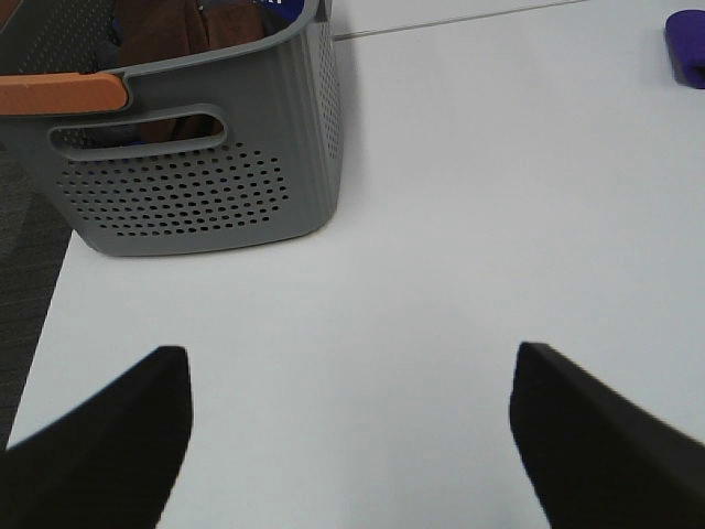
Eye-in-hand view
does the orange handle @ (x=52, y=93) fall within 200 millimeters of gripper tips
Return a boolean.
False
